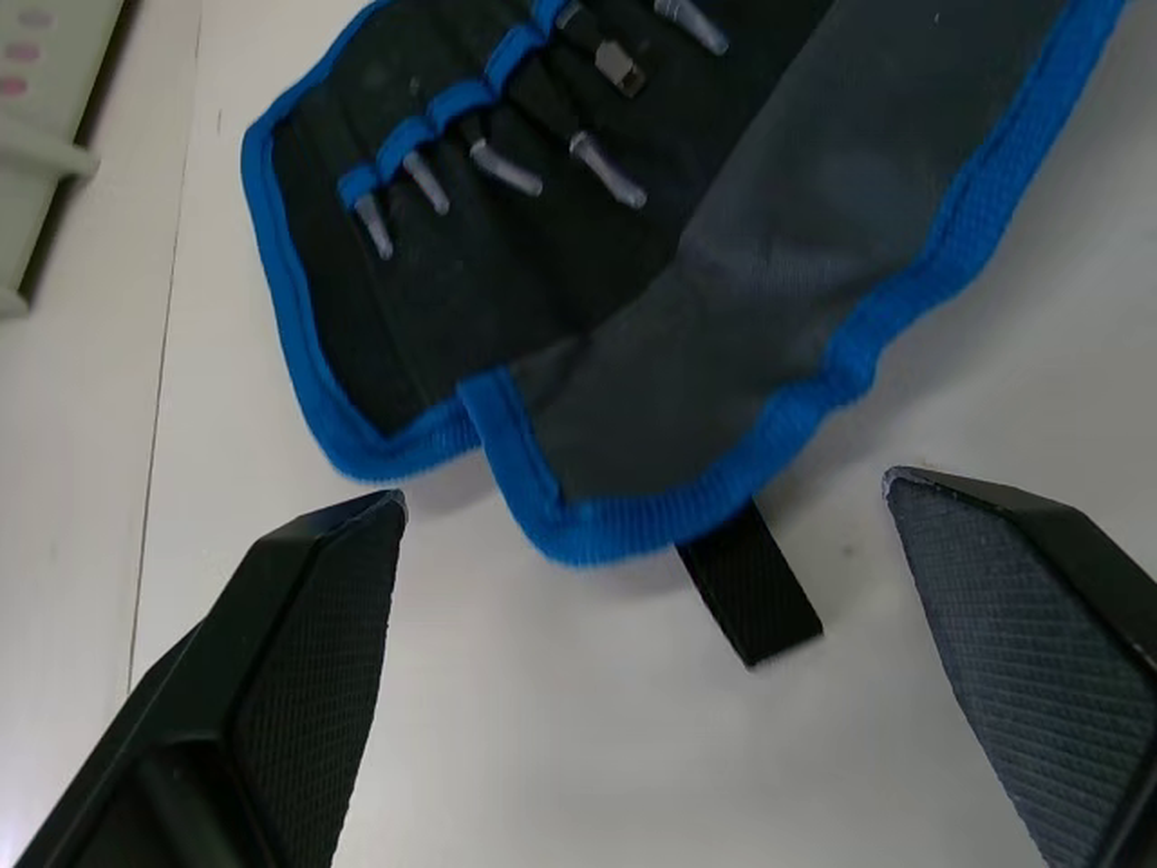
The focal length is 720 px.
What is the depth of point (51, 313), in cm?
34.6
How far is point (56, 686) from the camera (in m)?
0.243
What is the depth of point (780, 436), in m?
0.114
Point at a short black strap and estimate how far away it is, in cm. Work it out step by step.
Position in the image: (751, 590)
Endpoints: (711, 611), (789, 566)
Apparent span = √((789 - 711)² + (611 - 566)²) = 90 px
True span ≈ 1.5 cm
Distance = focal length × true span / apparent span = 720 × 1.5 / 90 = 12.0 cm
